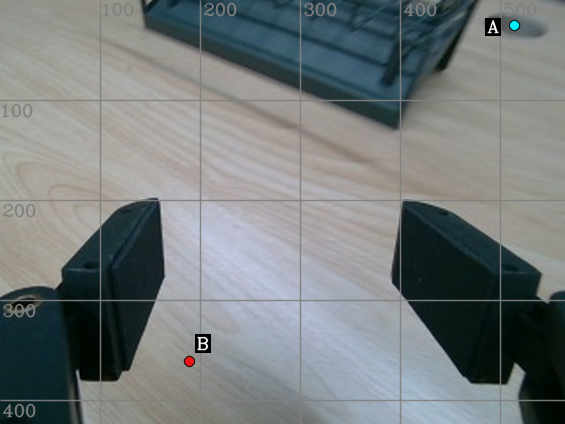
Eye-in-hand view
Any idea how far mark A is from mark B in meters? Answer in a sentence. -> The direct distance between mark A and mark B works out to 0.400 m.
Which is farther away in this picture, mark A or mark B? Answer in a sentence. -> Between mark A and mark B, the object deeper in the scene is mark A.
